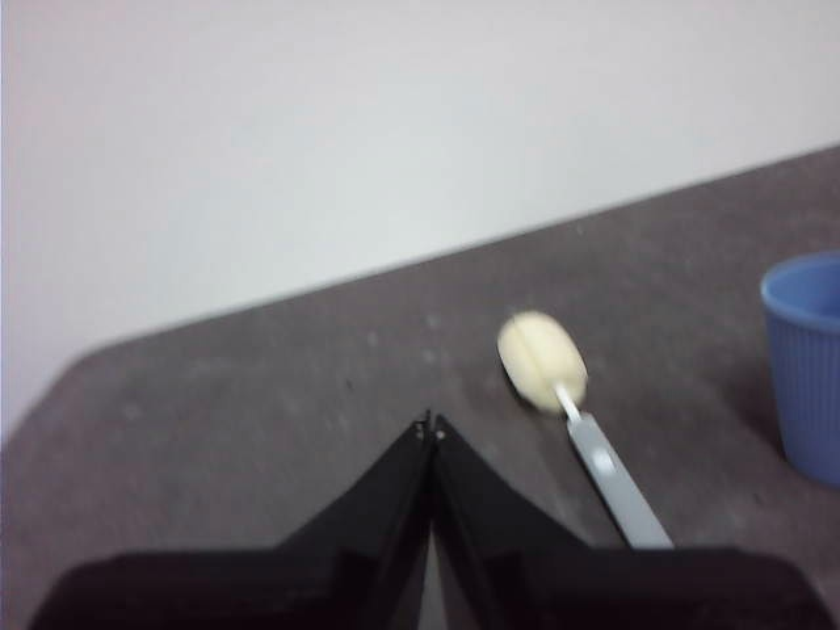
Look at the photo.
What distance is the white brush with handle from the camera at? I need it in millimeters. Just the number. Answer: 419
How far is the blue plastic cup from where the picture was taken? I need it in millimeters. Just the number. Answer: 332
